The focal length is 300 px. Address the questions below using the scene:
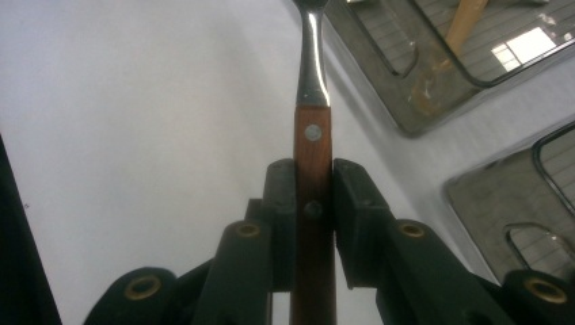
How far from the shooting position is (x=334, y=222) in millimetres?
87

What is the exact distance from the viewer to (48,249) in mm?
177

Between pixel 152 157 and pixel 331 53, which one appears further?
pixel 331 53

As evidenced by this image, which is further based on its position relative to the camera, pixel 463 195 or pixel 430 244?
pixel 463 195

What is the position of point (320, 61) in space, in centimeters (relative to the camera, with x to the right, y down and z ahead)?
(1.1, -3.2, 9.4)

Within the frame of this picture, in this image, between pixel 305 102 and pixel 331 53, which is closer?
pixel 305 102

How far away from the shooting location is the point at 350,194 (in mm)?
75

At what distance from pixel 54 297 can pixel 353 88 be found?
233 millimetres

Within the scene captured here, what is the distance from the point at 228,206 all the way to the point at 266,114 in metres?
0.069

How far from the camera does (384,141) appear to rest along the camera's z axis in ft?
0.685

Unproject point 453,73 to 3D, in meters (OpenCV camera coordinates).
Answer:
(0.081, -0.043, 0.143)

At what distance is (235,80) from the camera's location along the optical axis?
215 millimetres

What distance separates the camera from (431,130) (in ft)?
0.686

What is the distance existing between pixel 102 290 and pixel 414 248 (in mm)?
186

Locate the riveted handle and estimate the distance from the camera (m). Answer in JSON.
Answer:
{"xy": [312, 168], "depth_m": 0.087}

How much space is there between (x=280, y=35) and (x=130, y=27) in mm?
113

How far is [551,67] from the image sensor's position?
0.761 feet

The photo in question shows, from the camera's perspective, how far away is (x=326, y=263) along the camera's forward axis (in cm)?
8.5
